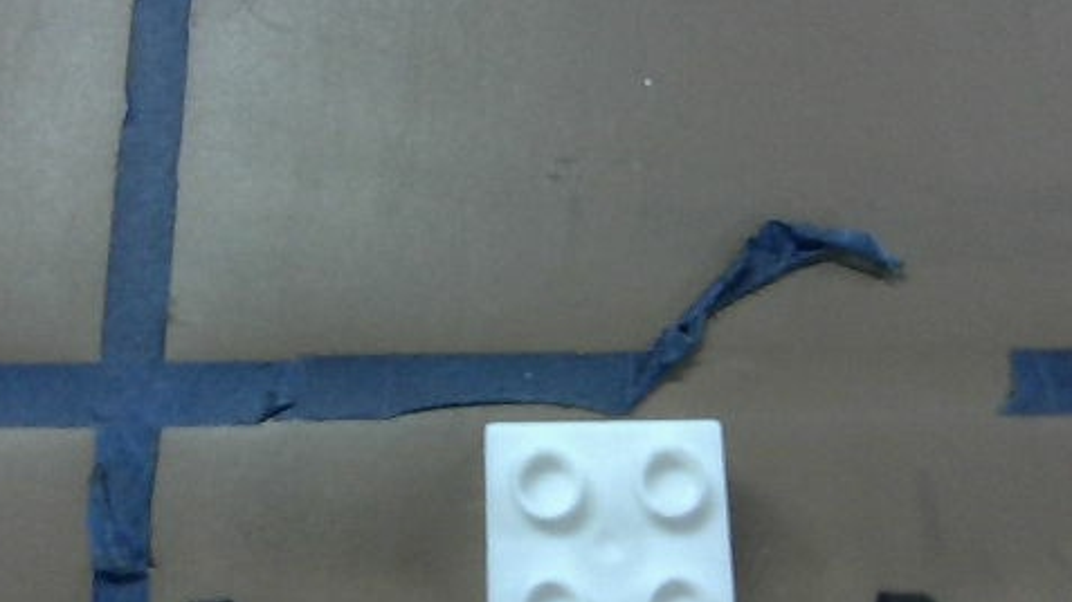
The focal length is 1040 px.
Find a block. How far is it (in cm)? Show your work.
Position in the image: (610, 537)
Edge pixels: (489, 550), (729, 546)
Size in pixels = sqrt((729 - 489)^2 + (550 - 546)^2) = 240 px
True size ≈ 3.1 cm
Distance = focal length * true size / size in pixels = 1040 * 3.1 / 240 = 13.4 cm
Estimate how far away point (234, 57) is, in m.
0.177
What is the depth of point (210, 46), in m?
0.178
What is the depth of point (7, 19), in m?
0.180
